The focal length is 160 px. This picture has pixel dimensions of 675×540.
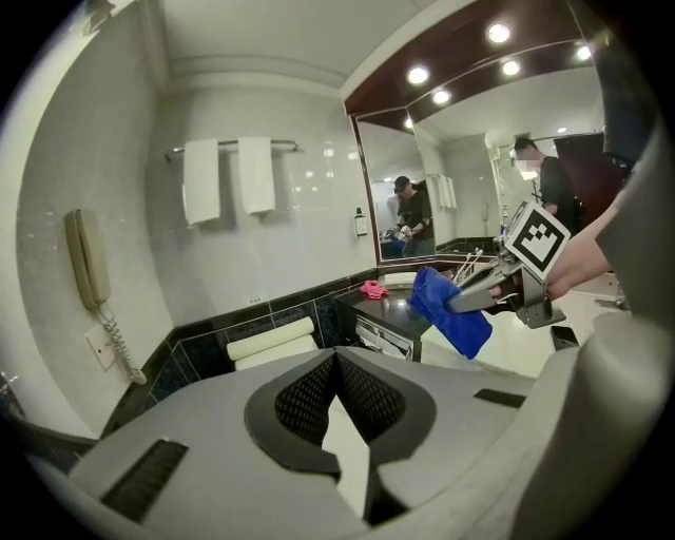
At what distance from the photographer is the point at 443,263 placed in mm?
860

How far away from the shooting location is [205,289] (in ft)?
1.87

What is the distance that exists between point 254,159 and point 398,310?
876mm

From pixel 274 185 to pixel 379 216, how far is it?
64.5 cm

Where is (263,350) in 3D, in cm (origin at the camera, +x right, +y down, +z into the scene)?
(-32.9, 38.2, 65.2)

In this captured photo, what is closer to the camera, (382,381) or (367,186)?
(382,381)

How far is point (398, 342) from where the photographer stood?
0.54 metres

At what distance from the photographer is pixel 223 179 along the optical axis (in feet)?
1.84

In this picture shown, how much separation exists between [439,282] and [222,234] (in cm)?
75.7

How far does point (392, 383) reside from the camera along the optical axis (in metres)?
0.06

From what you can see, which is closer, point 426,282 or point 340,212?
point 426,282

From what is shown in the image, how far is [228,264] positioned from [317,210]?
50.5cm

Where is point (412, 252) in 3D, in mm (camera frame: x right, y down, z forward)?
(502, -100, 957)

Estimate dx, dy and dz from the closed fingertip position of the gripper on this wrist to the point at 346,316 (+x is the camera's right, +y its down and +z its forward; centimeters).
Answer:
(5.6, 21.0, 72.3)

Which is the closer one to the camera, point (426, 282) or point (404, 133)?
point (426, 282)

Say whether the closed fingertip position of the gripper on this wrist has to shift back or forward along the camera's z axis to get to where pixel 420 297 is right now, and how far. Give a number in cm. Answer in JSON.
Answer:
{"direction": "forward", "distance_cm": 10.7}

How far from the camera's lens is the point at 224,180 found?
0.56 meters

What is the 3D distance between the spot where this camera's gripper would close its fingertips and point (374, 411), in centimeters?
5.2

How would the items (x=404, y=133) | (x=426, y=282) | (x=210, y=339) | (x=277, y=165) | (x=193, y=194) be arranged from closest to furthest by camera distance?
(x=426, y=282) < (x=193, y=194) < (x=210, y=339) < (x=277, y=165) < (x=404, y=133)

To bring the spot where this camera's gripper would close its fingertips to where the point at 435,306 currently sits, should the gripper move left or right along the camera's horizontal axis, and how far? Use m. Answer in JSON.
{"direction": "right", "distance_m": 0.142}

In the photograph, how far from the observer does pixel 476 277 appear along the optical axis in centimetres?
21.5

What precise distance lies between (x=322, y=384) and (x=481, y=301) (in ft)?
0.72

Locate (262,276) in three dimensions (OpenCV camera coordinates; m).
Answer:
(-0.331, 0.040, 0.693)

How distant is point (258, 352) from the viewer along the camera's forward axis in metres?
0.64

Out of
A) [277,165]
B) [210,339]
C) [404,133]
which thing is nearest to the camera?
[210,339]

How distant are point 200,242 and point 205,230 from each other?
0.05m

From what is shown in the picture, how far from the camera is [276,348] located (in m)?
0.67
